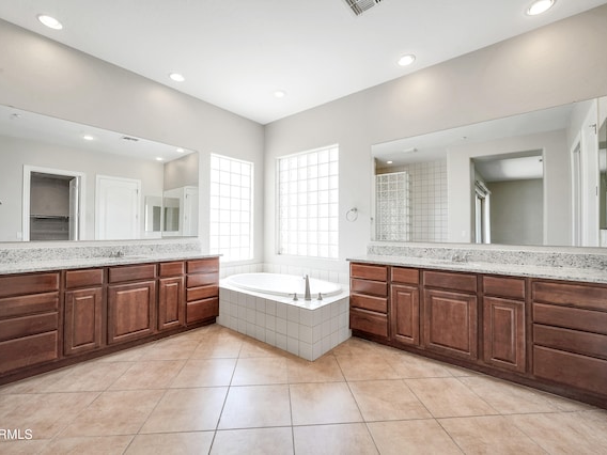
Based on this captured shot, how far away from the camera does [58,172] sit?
8.80 feet

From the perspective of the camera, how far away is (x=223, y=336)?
3057 millimetres

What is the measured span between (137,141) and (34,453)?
109 inches

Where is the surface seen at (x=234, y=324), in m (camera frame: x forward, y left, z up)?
(3.24, 0.79, -1.10)

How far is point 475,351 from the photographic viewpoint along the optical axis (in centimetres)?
232

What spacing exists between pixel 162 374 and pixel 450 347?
237 cm

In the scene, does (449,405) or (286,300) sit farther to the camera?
(286,300)

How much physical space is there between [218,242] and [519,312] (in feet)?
11.3

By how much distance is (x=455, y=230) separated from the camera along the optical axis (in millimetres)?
2876

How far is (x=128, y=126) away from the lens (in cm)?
308

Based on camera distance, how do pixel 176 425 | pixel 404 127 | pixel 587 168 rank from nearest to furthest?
pixel 176 425
pixel 587 168
pixel 404 127

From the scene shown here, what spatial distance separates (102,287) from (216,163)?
2159mm

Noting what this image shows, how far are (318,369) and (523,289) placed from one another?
1658 mm

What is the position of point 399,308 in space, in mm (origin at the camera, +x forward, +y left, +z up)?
(2712, -897, -760)

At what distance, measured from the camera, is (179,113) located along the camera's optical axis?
3513mm

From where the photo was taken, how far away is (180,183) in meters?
3.57

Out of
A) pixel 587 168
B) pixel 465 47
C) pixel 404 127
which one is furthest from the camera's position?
pixel 404 127

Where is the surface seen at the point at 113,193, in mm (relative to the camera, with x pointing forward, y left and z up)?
(3027, 2037, 360)

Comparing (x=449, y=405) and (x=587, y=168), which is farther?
(x=587, y=168)

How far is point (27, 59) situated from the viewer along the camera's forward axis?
2.42 m

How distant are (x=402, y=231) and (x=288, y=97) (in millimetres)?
2205

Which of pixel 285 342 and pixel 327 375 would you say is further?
pixel 285 342

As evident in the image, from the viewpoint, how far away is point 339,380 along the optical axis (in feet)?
7.20
